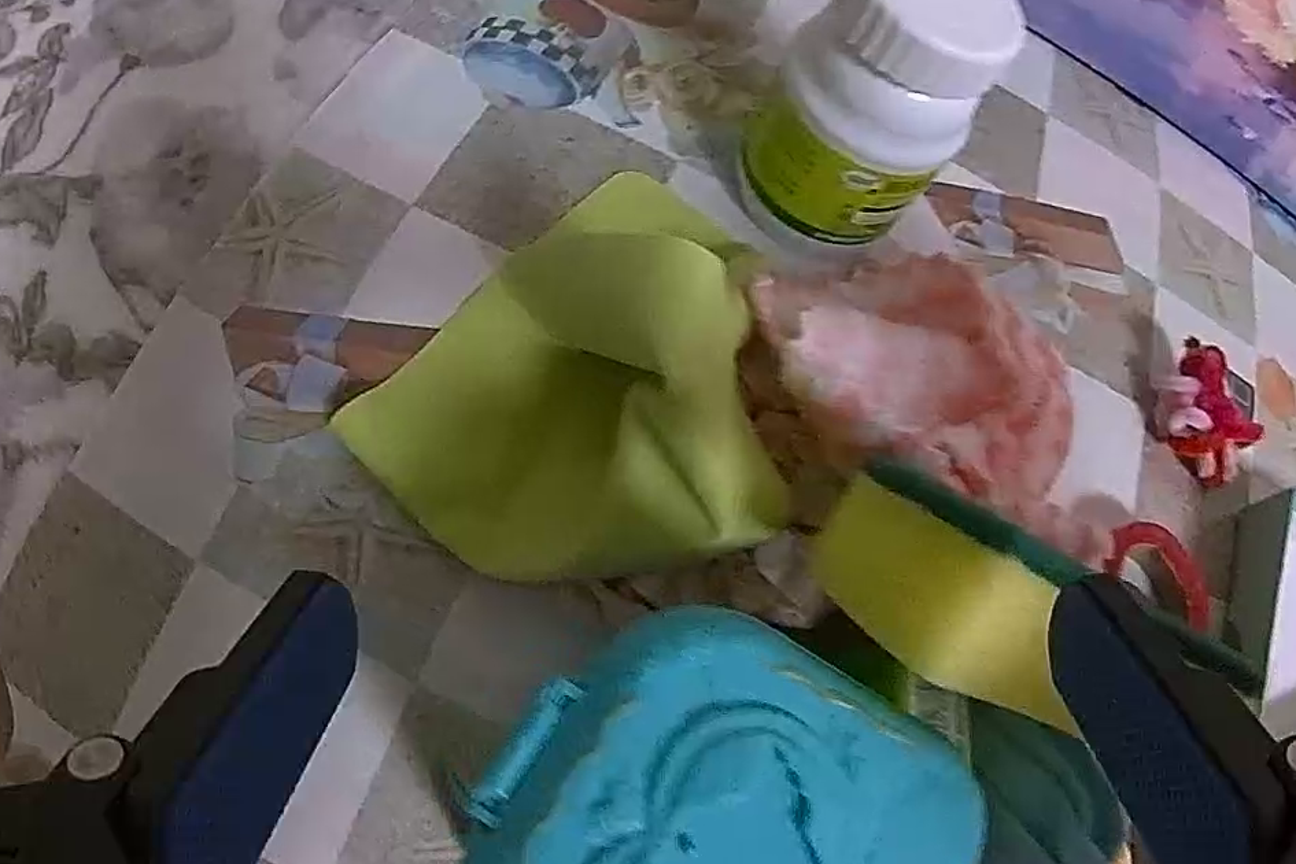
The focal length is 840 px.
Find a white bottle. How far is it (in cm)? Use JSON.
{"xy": [888, 77], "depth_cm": 20.6}
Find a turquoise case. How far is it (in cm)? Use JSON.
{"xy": [719, 857], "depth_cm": 11.5}
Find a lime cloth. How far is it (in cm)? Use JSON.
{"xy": [567, 429], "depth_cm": 23.0}
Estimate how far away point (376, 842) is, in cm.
17.1
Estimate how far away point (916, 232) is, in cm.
29.6
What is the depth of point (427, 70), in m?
0.27
